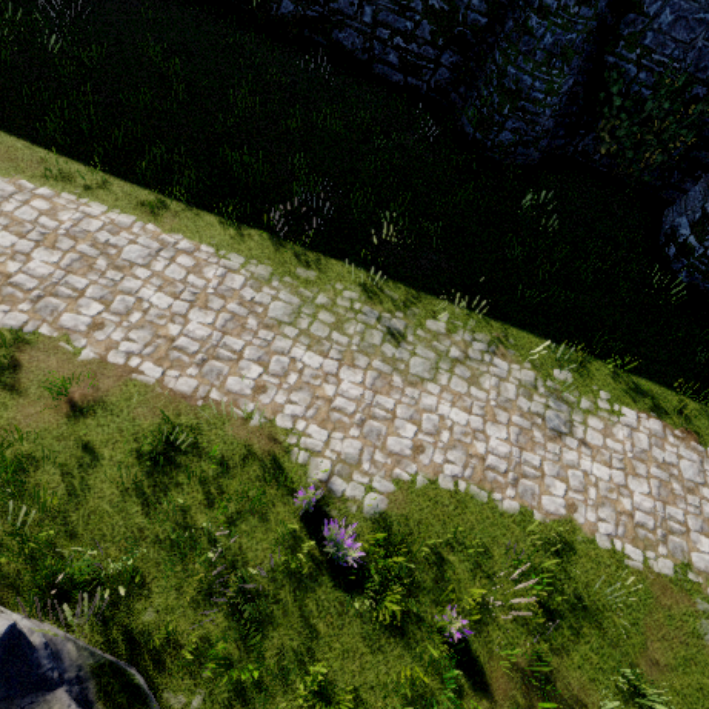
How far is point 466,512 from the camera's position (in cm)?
770

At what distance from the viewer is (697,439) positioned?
9289 mm

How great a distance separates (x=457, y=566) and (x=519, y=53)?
1208cm

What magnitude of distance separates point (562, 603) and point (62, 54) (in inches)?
614

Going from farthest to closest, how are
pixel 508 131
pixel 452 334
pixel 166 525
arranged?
pixel 508 131 > pixel 452 334 > pixel 166 525

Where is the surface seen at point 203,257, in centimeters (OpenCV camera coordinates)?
(-278, -184, 958)

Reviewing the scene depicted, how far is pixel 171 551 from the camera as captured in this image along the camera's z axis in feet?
22.1

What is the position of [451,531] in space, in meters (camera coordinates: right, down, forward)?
(1.51, 2.69, 7.49)

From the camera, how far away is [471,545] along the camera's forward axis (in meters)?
7.43

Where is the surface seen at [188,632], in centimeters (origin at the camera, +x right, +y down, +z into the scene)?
(-195, 332, 630)

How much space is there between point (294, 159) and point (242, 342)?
5340 mm

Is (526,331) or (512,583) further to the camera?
(526,331)

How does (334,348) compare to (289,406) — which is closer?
(289,406)

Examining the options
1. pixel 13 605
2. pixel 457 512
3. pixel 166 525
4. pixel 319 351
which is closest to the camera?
pixel 13 605

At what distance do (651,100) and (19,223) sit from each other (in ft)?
50.2

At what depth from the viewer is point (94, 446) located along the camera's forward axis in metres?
7.26

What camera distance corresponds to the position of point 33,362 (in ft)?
25.8

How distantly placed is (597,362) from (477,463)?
390 centimetres

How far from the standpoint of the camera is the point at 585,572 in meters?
7.45

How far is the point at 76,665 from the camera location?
5.48 meters

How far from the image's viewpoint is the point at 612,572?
7509 mm

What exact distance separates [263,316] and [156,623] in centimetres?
485

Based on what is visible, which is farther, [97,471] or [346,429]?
[346,429]
